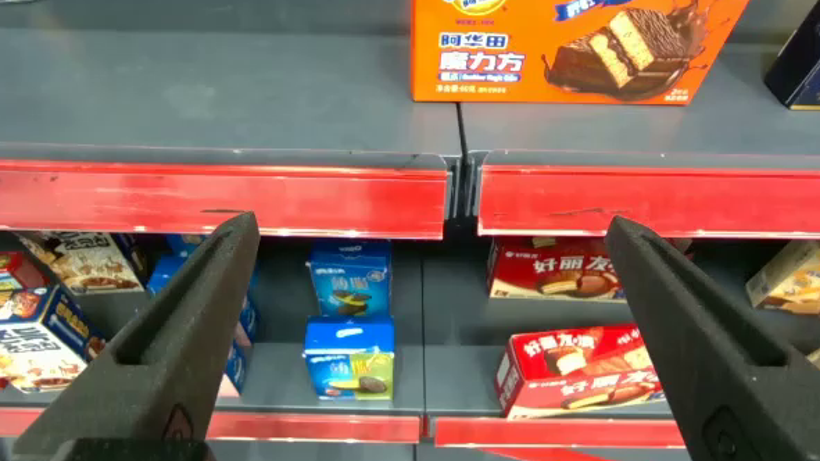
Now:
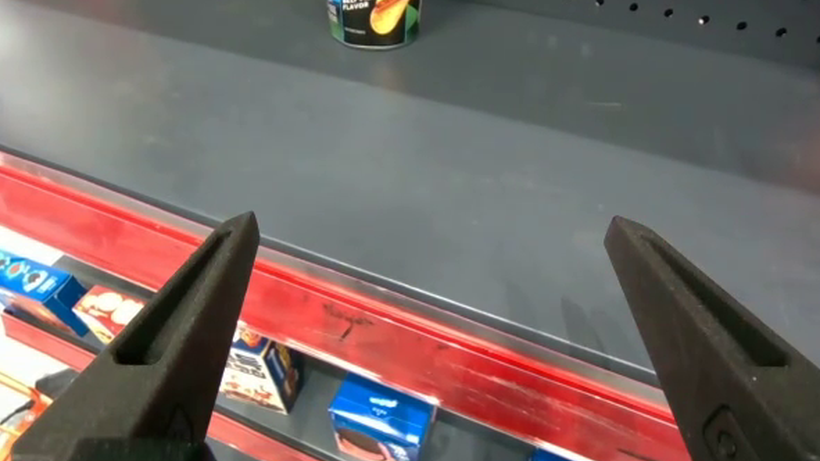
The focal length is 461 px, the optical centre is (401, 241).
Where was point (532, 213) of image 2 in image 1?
[136, 86]
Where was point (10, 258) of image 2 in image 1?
out of view
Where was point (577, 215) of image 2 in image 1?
[172, 81]
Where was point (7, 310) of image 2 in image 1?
out of view
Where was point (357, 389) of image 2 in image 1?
hidden
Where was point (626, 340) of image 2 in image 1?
[184, 138]
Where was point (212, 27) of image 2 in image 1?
out of view
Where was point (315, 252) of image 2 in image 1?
out of view
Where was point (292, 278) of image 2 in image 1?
out of view
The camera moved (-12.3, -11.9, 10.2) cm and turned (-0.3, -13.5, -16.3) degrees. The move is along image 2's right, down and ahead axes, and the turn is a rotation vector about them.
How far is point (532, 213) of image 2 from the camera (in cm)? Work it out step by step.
Match in image 1: (136, 86)
Lens distortion: small
With the camera's turn undone = (136, 86) rotated by (0.3, 13.5, 16.3) degrees = (312, 49)
Shift in x = 312 − 532 = -220 px
Pixels from centre = 312 − 401 = -89 px
Depth = (focal length × move right − pixels from centre × move ahead) / shift = (461 × (-12.3) − (-89) × 10.2) / (-220) = (-5670.3 − (-907.8)) / (-220) = -4762.5 / (-220) = 21.6 cm
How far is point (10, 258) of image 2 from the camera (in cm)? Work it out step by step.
Match in image 1: out of view, so can't triangulate
Estimated depth ≈ 54.4 cm
